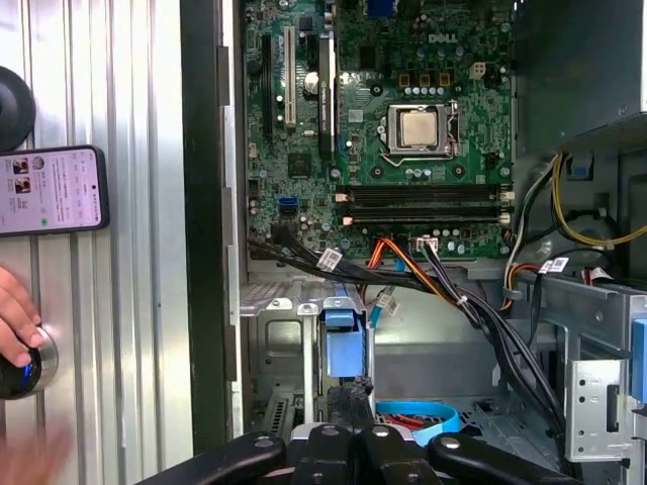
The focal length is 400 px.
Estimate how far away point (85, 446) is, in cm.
39.9
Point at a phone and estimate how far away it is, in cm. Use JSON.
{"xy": [53, 187], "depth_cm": 37.2}
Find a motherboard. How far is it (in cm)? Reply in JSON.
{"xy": [378, 101], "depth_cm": 36.5}
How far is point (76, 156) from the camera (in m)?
0.370
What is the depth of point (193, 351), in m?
0.216
